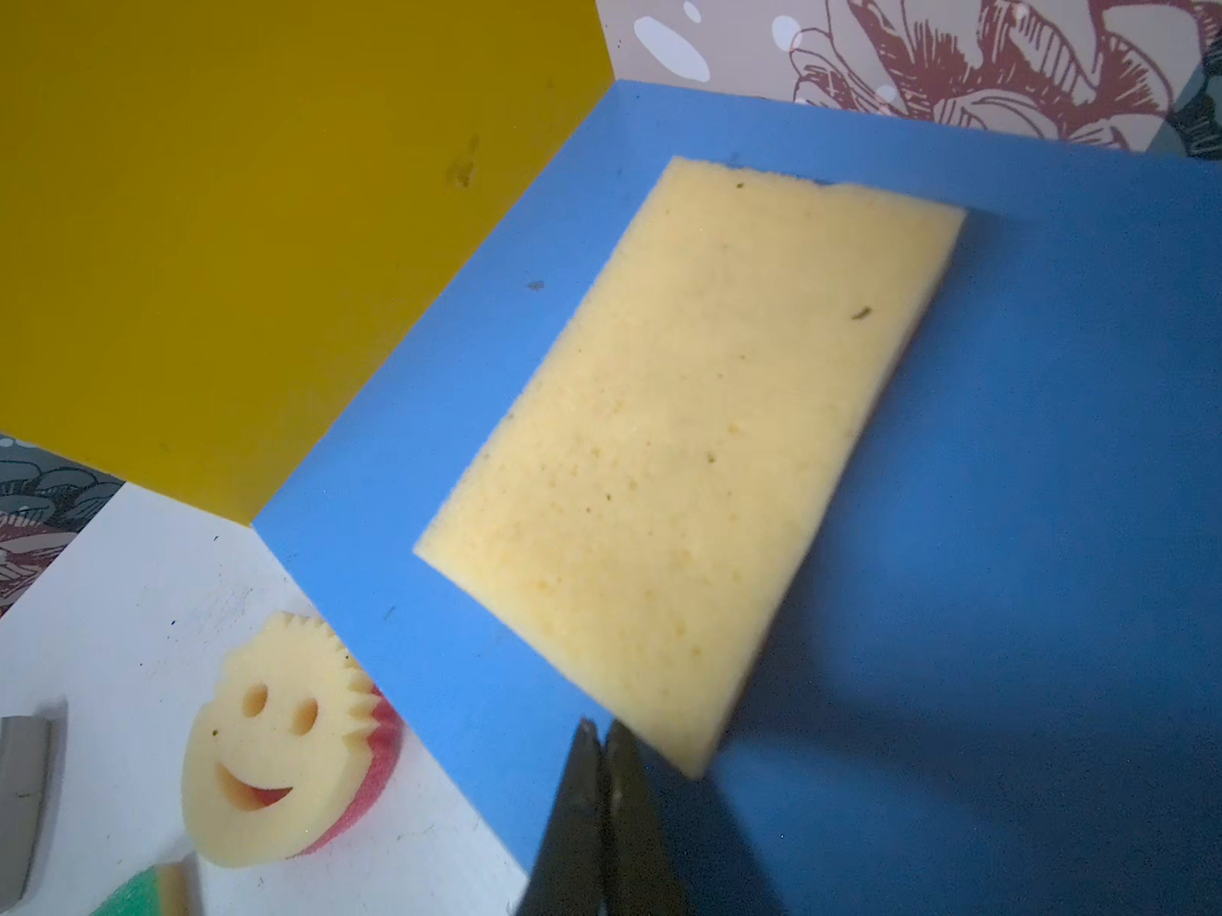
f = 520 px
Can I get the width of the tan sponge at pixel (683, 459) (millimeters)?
Probably around 68 mm.
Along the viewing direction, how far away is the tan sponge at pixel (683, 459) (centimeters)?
Somewhere near 10.2 cm.
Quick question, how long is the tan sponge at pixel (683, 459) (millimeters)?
Somewhere around 114 mm.
